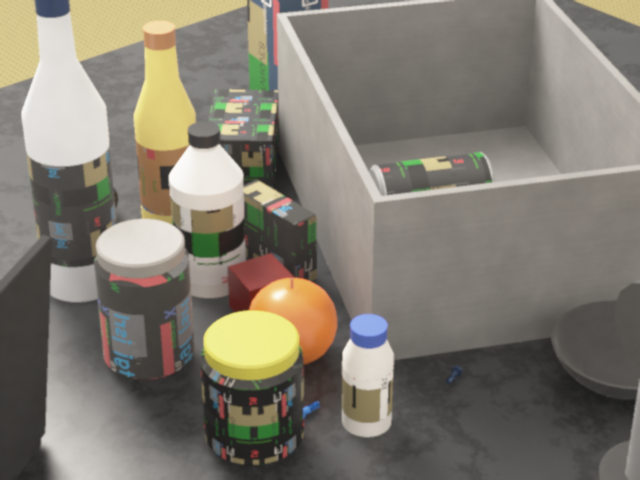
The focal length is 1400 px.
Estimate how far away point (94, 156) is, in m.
1.28
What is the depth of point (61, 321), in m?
1.32
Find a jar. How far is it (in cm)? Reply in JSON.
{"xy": [144, 299], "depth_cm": 119.4}
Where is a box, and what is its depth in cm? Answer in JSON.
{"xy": [249, 131], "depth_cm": 150.5}
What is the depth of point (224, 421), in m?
1.13
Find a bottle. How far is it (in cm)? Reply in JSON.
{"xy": [367, 378], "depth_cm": 115.0}
